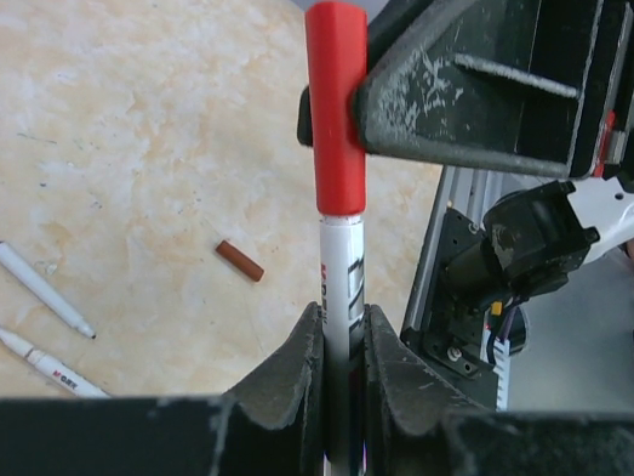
distance between the brown-red cap at pixel 241,259 and the red cap at pixel 336,109 (centimetres): 29.4
the table at pixel 108,109 camera distance (centimetres): 39.4
camera-to-red cap at pixel 336,109 distance (centimetres): 9.4
measured distance the spot at 183,466 to the table at pixel 108,109 (centimetres): 41.2
range to the brown-red cap at pixel 241,259 (centimetres): 37.9
the spot at 183,466 camera distance (centimetres): 3.2
camera-to-spot at 236,343 distance (centimetres): 35.3
